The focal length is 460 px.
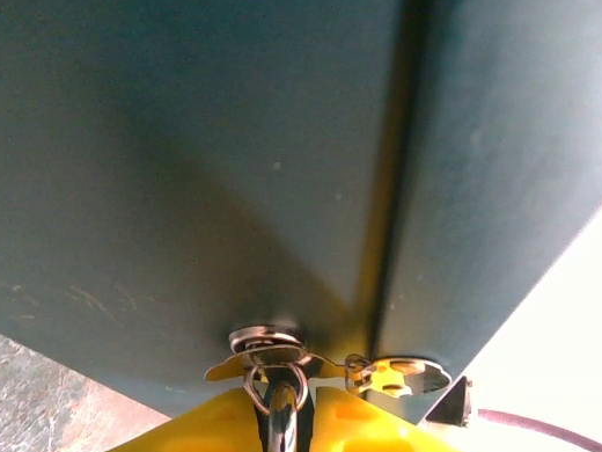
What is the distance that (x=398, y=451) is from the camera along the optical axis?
6.7cm

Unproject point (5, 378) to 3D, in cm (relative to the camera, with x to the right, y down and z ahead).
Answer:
(-7.6, 3.9, 11.1)

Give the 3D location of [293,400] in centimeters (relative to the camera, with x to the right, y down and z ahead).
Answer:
(-0.1, 2.7, 7.0)

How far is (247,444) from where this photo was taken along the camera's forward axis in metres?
0.068

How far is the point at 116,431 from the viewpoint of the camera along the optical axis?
0.553ft

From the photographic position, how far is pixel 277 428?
0.212 feet

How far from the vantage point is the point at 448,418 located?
0.663ft

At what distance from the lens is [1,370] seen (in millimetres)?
109

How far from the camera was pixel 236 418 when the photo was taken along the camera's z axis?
7.5 centimetres

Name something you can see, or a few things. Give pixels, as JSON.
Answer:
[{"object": "thin purple cable", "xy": [562, 432]}]

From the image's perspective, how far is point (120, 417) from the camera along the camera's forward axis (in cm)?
16.9
